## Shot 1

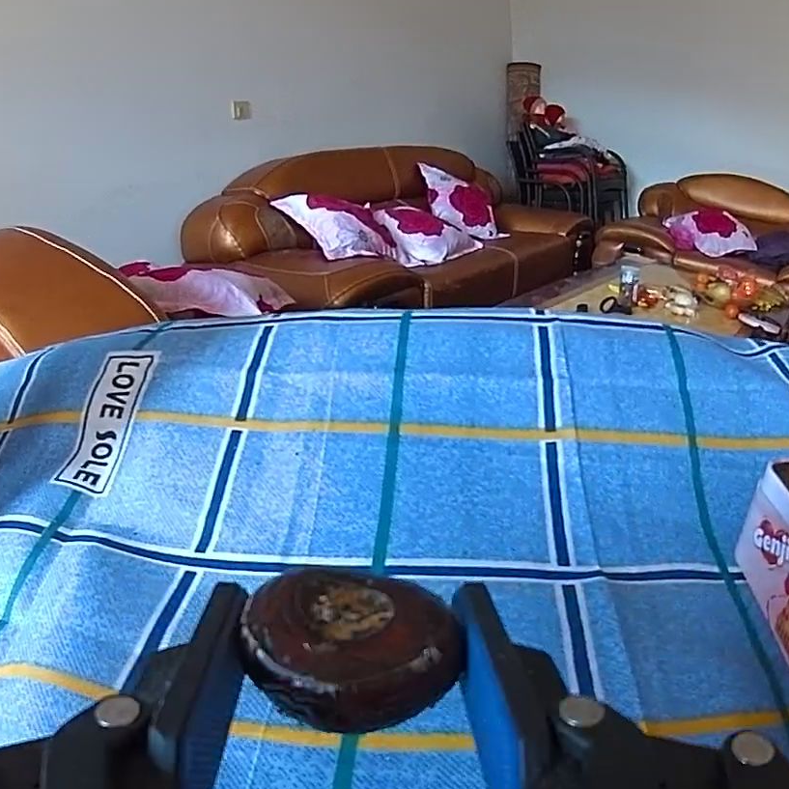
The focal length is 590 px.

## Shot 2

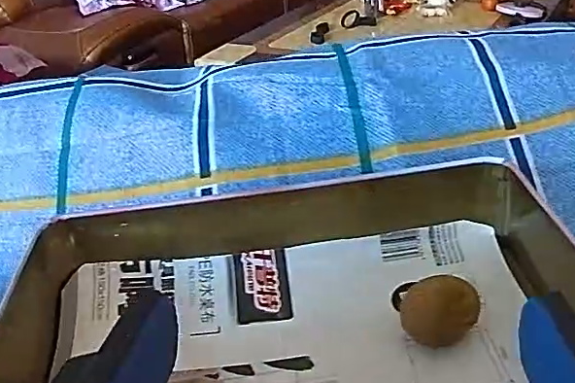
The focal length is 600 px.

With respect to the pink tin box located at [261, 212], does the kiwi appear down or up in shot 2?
Down
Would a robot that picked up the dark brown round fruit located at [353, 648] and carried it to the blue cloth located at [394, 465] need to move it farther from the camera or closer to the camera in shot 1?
Farther
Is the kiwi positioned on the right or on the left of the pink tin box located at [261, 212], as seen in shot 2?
Right
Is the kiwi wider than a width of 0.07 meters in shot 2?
No
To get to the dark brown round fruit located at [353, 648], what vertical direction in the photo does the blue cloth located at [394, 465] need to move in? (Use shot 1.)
Down
